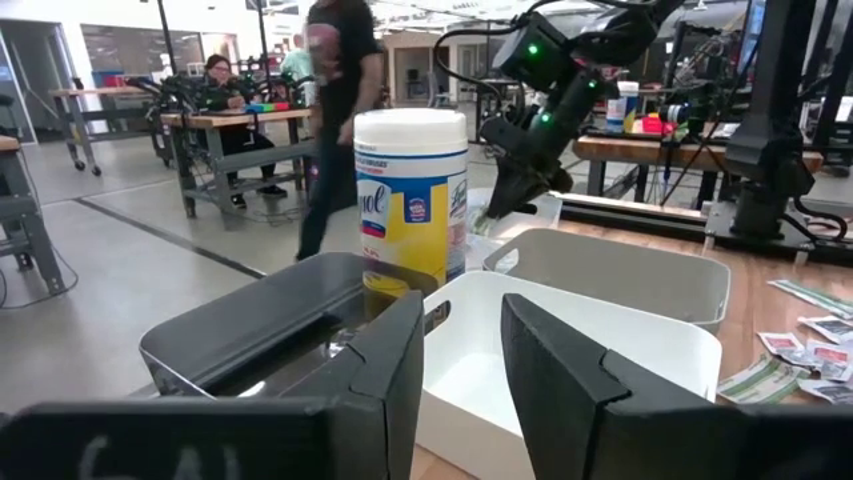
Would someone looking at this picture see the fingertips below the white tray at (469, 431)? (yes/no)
no
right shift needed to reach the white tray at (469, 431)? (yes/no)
yes
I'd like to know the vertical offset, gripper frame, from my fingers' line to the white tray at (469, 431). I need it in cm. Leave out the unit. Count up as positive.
-14.1
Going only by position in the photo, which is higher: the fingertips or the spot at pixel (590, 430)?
the fingertips
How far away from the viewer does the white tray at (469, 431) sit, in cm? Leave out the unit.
26.3
